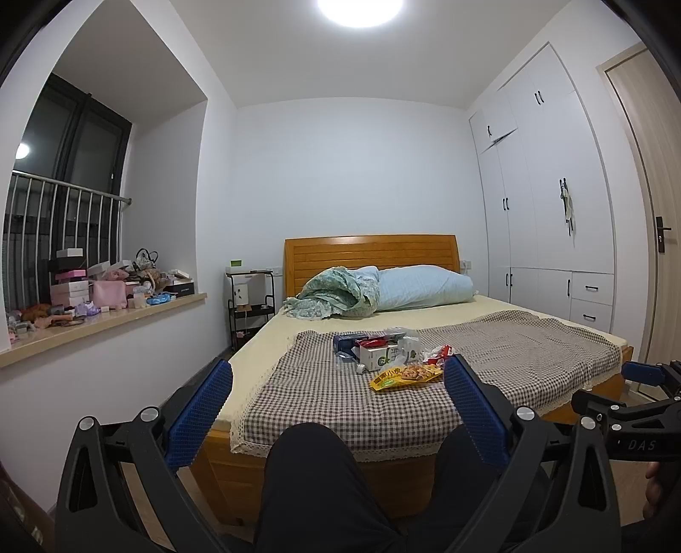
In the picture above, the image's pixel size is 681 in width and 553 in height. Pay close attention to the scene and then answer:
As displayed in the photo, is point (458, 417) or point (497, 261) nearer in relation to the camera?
point (458, 417)

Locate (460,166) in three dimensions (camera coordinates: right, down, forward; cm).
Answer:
(140.8, -137.6, 254.9)

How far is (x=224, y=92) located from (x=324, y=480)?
3.073 metres

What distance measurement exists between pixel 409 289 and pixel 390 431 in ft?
4.721

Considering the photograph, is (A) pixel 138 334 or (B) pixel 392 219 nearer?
(A) pixel 138 334

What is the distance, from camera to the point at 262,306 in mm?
2413

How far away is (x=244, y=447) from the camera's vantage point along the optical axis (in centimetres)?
50.0

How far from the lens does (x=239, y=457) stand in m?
0.503

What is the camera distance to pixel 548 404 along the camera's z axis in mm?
524

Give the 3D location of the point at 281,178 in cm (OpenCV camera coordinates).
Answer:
(-56.8, -110.3, 248.1)

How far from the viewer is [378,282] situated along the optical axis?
1954 mm

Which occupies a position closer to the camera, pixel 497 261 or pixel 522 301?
pixel 522 301

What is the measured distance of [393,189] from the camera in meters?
2.547

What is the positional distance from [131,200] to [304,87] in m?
2.087

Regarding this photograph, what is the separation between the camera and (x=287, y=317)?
5.777 ft

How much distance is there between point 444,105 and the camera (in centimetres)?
248.6

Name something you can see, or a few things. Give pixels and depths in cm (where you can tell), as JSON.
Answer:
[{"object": "window ledge", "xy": [106, 317]}, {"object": "black bedside rack", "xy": [249, 306], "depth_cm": 228.7}]

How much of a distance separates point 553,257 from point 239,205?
2929 mm
